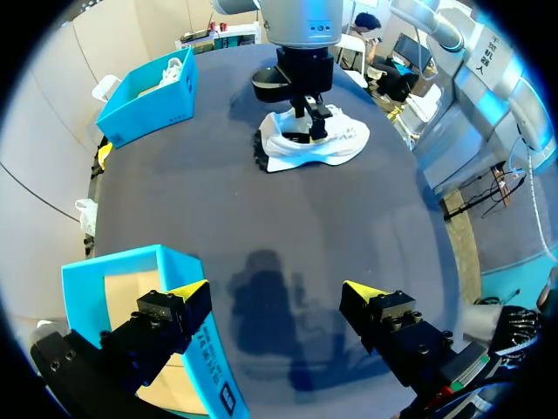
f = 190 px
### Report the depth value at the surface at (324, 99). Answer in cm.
about 50 cm

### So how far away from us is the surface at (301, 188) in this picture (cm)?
about 38 cm

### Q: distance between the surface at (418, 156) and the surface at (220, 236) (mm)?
about 922 mm

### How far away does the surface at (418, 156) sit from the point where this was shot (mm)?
about 670 mm

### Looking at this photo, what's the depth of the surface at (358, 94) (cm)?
about 54 cm

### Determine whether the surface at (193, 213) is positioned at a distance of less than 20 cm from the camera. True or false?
false

